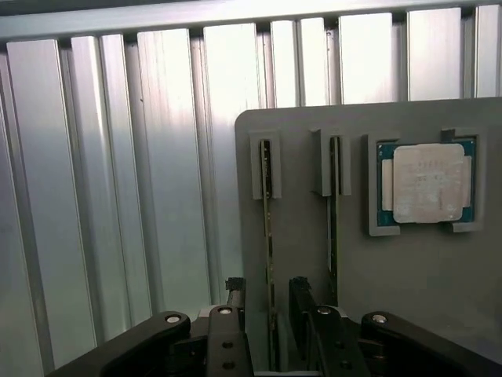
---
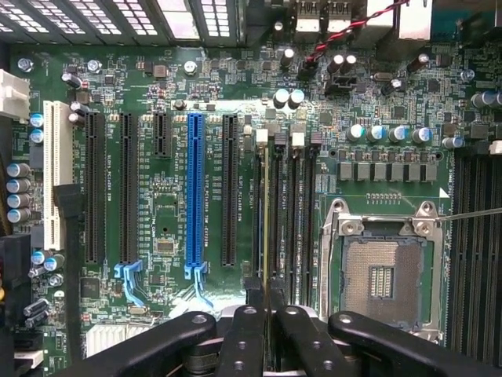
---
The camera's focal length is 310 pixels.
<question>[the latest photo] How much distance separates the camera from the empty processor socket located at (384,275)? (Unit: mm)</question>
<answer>192 millimeters.</answer>
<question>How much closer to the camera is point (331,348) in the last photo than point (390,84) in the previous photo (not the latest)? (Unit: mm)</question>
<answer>101 millimeters.</answer>
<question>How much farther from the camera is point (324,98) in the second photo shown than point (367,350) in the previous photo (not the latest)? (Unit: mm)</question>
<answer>95 millimeters.</answer>
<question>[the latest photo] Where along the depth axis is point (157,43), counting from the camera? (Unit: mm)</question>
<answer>184 millimeters.</answer>
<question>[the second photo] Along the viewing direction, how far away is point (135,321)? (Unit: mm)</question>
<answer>193 millimeters.</answer>
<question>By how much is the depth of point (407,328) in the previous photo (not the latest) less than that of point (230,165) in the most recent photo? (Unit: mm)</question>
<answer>95 millimeters.</answer>
